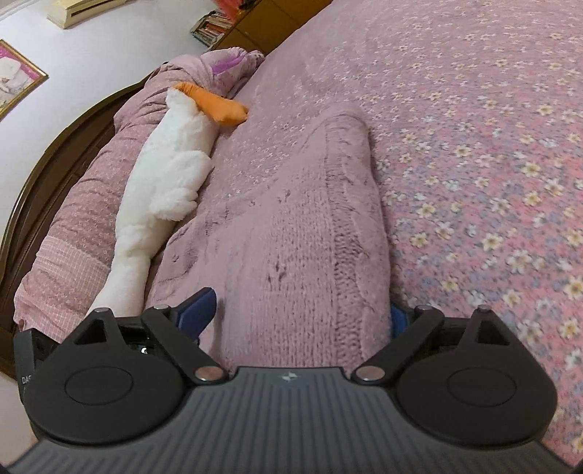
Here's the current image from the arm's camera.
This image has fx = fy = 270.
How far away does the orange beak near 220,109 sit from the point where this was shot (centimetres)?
66.4
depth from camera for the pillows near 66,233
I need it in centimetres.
53.2
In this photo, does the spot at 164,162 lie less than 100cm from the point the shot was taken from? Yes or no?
yes
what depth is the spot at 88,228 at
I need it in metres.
0.569
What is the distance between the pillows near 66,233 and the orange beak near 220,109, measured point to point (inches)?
21.4
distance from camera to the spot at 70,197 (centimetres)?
59.3
